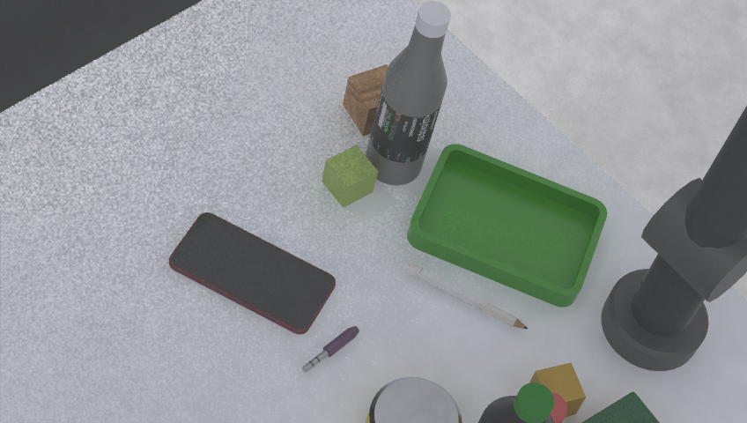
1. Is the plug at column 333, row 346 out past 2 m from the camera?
No.
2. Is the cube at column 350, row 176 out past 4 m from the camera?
No.
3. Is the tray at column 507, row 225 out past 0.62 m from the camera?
Yes.
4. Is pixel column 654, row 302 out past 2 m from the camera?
No.
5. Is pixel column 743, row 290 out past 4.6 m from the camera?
No.
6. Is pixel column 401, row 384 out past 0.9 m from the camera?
Yes.
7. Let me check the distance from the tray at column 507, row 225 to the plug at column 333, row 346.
Looks like 0.24 m.
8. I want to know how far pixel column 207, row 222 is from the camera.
Around 1.41 m.
